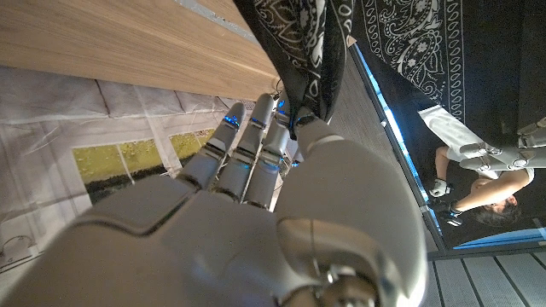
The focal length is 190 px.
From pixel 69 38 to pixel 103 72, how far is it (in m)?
0.094

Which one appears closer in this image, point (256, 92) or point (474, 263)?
point (256, 92)

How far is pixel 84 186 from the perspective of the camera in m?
0.374

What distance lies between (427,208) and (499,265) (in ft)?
1.763

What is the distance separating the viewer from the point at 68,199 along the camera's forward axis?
1.154 feet

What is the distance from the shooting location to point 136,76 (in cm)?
48.7

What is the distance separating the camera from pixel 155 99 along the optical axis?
54.6 centimetres

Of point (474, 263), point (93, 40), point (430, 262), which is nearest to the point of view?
point (93, 40)

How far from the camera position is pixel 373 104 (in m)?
1.798

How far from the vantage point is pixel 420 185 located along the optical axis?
1708 mm

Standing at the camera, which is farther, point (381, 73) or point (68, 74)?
point (381, 73)

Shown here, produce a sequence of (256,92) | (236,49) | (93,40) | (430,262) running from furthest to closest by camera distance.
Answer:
1. (430,262)
2. (256,92)
3. (236,49)
4. (93,40)

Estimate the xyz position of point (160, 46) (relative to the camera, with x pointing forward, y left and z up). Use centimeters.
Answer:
(44.0, 26.9, 24.4)

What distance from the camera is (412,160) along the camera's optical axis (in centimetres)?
170.8

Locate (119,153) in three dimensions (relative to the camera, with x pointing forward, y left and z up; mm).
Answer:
(436, 362, 15)

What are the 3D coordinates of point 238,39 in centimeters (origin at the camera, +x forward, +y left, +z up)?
(52.1, 10.5, 30.6)

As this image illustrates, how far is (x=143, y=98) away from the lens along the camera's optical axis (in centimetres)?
52.2

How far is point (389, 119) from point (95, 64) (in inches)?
77.55

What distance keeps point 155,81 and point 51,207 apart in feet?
1.146

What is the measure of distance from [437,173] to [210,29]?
1.985 metres

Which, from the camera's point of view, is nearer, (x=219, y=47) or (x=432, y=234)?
(x=219, y=47)

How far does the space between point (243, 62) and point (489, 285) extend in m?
2.079

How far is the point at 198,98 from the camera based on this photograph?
66.0 centimetres
